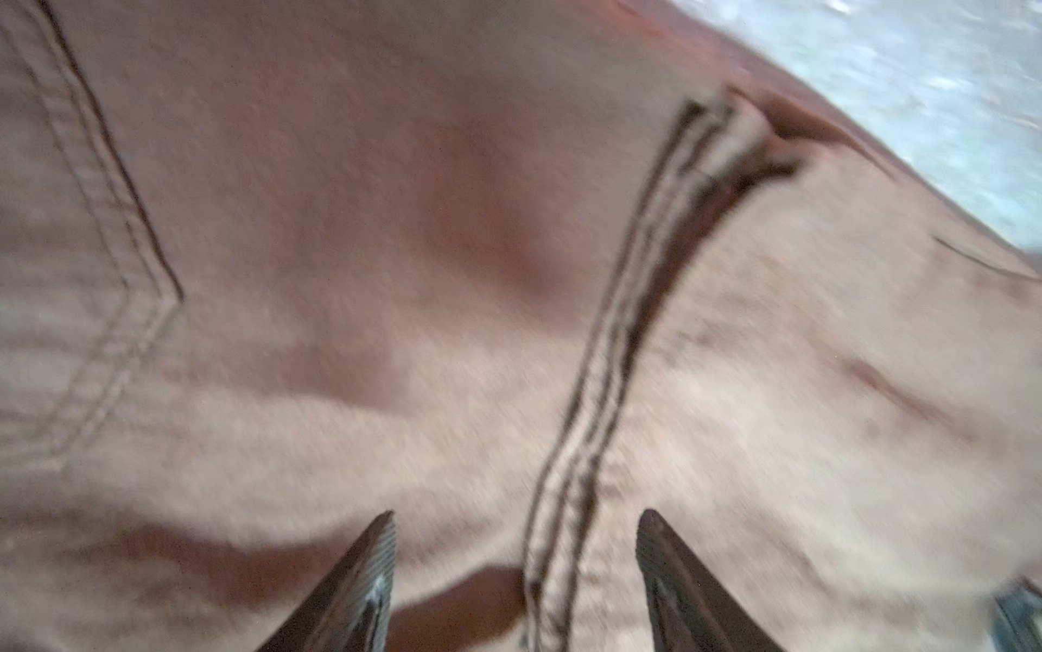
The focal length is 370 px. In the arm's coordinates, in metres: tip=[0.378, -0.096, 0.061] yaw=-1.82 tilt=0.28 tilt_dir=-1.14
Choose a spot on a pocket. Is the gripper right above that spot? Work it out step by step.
Pocket: at (88, 286)
Where the gripper would land: (487, 432)
Gap right in the image ≈ -0.105 m
Gap up in the image ≈ 0.057 m
Image right, in the arm's axes = (cos(yaw), sin(yaw)) = (cos(-1.82), sin(-1.82)) = (-0.247, -0.969)
Image up, in the arm's axes = (-sin(yaw), cos(yaw)) = (0.969, -0.247)
Move = gap right × image right + gap up × image up = -0.105 × (-0.247, -0.969) + 0.057 × (0.969, -0.247) = (0.081, 0.088) m
Goal = tip + move = (0.378, -0.096) + (0.081, 0.088) = (0.459, -0.008) m
Length of the move = √(0.081² + 0.088²) = 0.120 m
Lined up (within 0.02 m)? 0.120 ≥ 0.02, so no
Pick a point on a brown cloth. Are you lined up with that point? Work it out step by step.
Brown cloth: at (490, 268)
Where the gripper would land: (487, 432)
Gap right in the image ≈ 0.003 m
Gap up in the image ≈ 0.057 m
Image right, in the arm's axes = (cos(yaw), sin(yaw)) = (cos(-1.82), sin(-1.82)) = (-0.247, -0.969)
Image up, in the arm's axes = (-sin(yaw), cos(yaw)) = (0.969, -0.247)
Move = gap right × image right + gap up × image up = 0.003 × (-0.247, -0.969) + 0.057 × (0.969, -0.247) = (0.054, -0.017) m
Goal = tip + move = (0.378, -0.096) + (0.054, -0.017) = (0.432, -0.113) m
Length of the move = √(0.054² + (-0.017)²) = 0.057 m
Lined up (within 0.02 m)? 0.057 ≥ 0.02, so no
